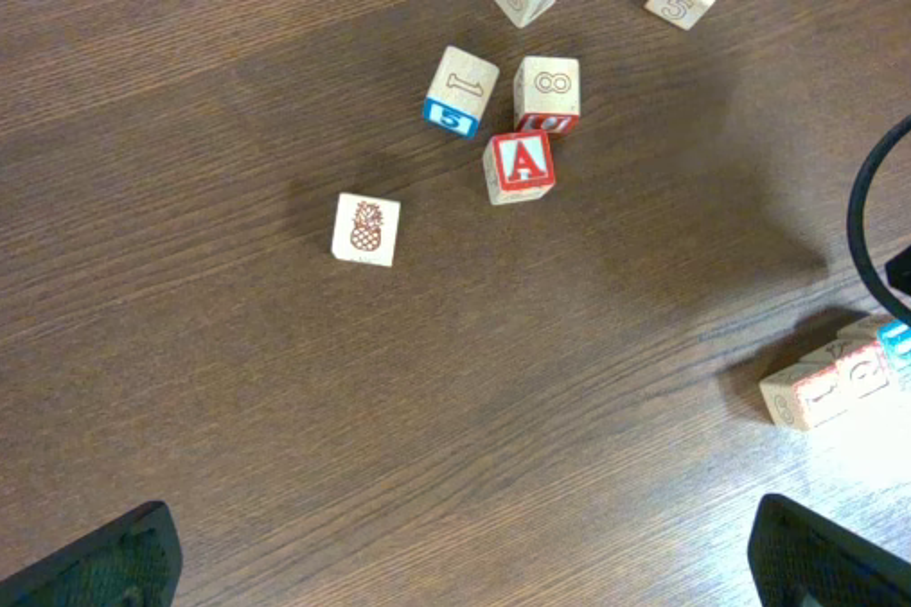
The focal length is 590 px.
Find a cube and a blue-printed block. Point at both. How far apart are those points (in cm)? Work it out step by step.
Cube: pixel (464, 79), depth ≈ 30.0 cm
Blue-printed block: pixel (441, 114), depth ≈ 31.1 cm
Gap across the image ≈ 1.9 cm
Depth gap = 31.1 − 30.0 = 1.1 cm
Distance = √(gap across the image² + depth gap²) = √(1.9² + 1.1²) = 2.2 cm
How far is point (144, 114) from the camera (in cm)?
30.8
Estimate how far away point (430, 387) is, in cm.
32.2
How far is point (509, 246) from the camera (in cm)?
33.2
